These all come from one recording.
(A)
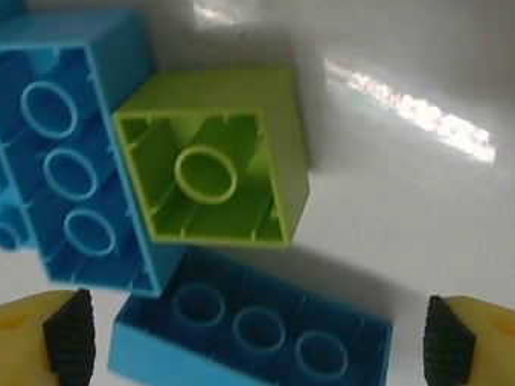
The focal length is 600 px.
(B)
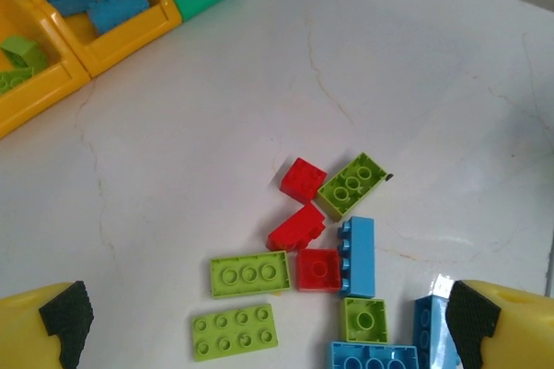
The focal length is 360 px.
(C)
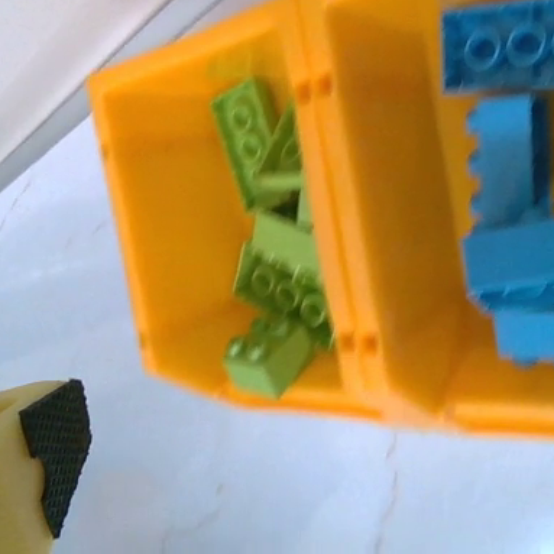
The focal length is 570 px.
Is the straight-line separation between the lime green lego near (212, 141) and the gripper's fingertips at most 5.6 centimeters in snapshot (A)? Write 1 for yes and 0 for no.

1

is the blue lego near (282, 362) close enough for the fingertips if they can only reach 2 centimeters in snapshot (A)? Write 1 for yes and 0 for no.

0

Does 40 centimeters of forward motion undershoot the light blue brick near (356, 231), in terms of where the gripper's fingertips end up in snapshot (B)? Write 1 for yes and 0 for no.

0

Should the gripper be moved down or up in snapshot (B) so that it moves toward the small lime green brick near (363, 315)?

down

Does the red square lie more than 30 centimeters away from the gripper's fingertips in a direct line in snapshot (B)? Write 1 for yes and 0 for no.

0

